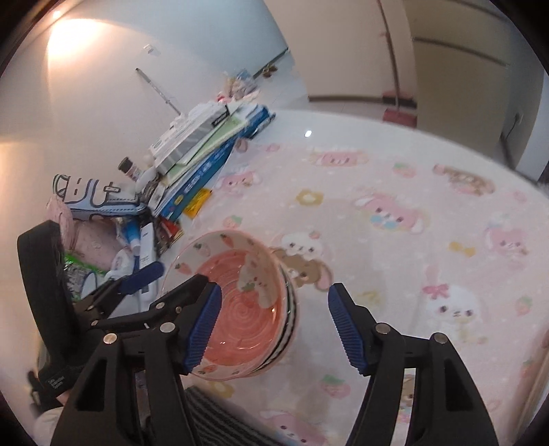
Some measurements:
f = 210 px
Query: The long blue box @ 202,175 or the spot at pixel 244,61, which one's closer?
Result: The long blue box @ 202,175
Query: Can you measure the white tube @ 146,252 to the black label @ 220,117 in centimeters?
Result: 29.0 cm
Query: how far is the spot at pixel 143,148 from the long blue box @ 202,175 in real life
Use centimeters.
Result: 189.2 cm
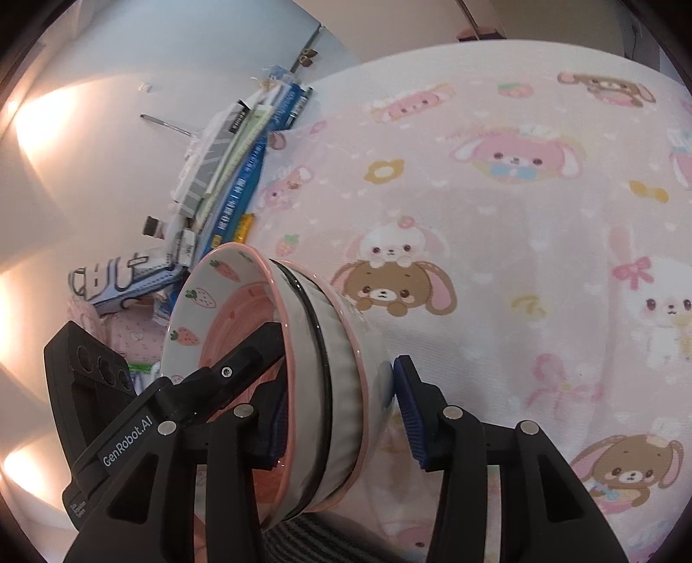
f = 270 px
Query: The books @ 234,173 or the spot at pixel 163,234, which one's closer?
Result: The books @ 234,173
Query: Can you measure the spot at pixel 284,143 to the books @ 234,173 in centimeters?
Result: 7.6 cm
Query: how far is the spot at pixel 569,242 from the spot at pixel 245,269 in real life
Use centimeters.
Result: 17.6 cm
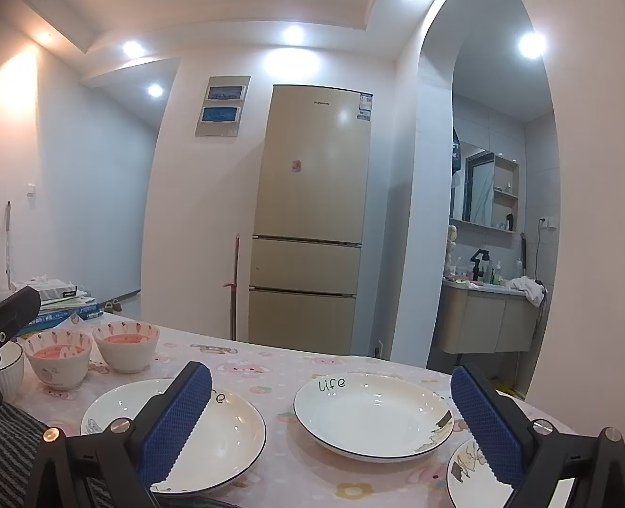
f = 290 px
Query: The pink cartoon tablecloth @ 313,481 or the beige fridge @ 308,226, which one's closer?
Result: The pink cartoon tablecloth
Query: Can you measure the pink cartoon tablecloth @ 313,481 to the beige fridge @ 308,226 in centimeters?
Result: 120.8 cm
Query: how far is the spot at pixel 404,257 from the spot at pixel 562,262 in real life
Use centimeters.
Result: 103.8 cm
